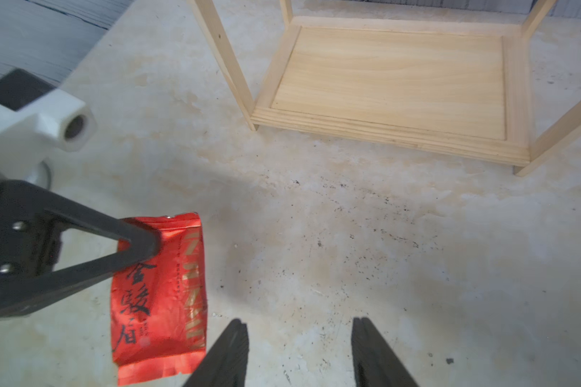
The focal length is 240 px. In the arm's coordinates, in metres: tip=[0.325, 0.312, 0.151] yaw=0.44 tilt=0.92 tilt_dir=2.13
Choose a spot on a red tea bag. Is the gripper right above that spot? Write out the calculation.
Red tea bag: at (159, 292)
Going straight down, the gripper lands at: (325, 315)
Error right in the image ≈ -0.095 m
Error up in the image ≈ 0.013 m
Image right, in the arm's axes = (cos(yaw), sin(yaw)) = (cos(0.44), sin(0.44)) = (0.905, 0.426)
Image up, in the arm's axes = (-sin(yaw), cos(yaw)) = (-0.426, 0.905)
Move = error right * image right + error up * image up = -0.095 * (0.905, 0.426) + 0.013 * (-0.426, 0.905) = (-0.092, -0.029) m
Target = tip + move = (0.325, 0.312) + (-0.092, -0.029) = (0.233, 0.283) m
Distance to move = sqrt((-0.092)^2 + (-0.029)^2) = 0.096 m
Lined up (within 0.02 m)? 0.096 >= 0.02, so no
